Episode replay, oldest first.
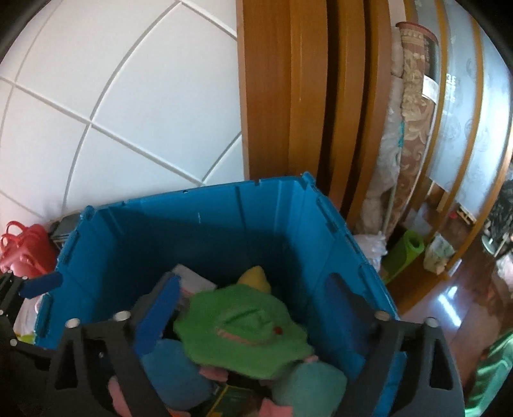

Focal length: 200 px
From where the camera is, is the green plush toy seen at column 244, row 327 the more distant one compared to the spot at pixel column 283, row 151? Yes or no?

no

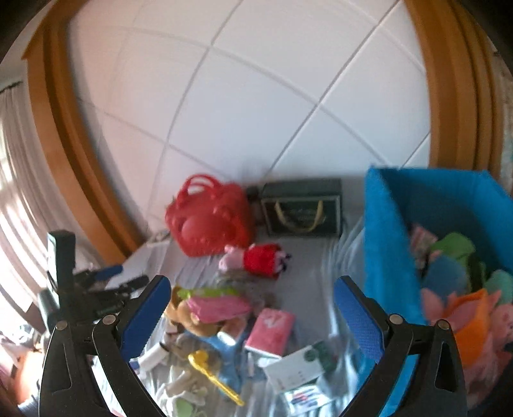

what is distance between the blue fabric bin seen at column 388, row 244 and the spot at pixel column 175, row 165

765 millimeters

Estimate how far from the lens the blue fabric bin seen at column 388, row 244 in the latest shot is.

237 millimeters

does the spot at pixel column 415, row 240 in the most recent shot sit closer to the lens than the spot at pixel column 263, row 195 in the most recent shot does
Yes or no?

yes

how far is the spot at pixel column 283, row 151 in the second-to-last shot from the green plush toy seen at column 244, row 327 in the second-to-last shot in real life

436 millimeters

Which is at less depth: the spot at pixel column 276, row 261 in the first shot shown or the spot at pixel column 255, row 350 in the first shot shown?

the spot at pixel column 255, row 350 in the first shot shown

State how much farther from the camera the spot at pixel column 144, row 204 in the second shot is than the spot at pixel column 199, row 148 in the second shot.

194 millimeters

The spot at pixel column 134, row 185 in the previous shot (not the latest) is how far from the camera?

523 millimeters

